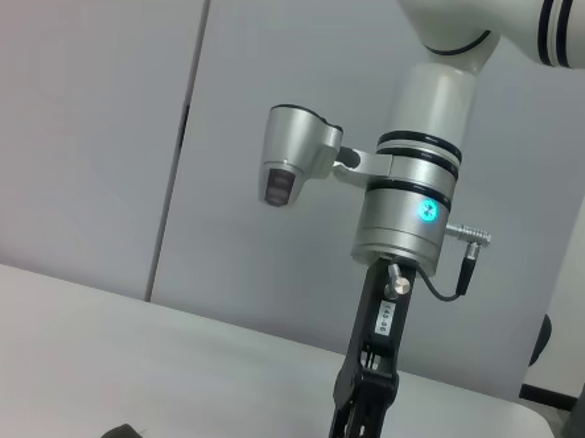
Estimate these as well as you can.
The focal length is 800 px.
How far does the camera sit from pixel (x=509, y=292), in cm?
Estimated at 78.2 cm.
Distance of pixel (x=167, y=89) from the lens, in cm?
It's about 77.4 cm away.
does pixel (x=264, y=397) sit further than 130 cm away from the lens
No.
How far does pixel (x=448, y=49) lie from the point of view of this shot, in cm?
Somewhere near 52.3 cm.
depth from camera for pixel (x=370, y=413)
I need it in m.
Somewhere near 0.463 m.
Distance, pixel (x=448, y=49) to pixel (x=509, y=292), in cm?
Roughly 33.5 cm.
